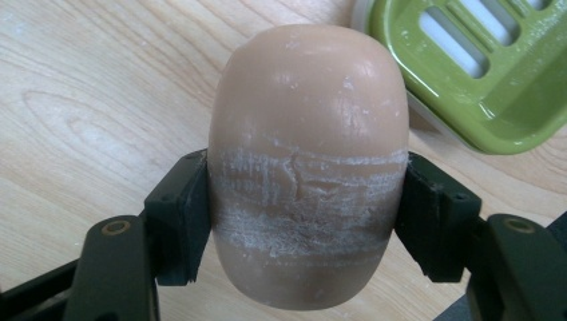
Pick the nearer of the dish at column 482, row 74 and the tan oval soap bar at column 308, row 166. The tan oval soap bar
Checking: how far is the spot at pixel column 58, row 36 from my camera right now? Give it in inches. 4.9 in
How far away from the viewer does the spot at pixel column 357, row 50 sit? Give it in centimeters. 6.8 cm
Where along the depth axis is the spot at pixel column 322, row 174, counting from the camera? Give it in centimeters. 7.0 cm
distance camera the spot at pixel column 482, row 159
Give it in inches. 6.2 in
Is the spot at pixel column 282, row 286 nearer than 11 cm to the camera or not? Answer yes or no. Yes
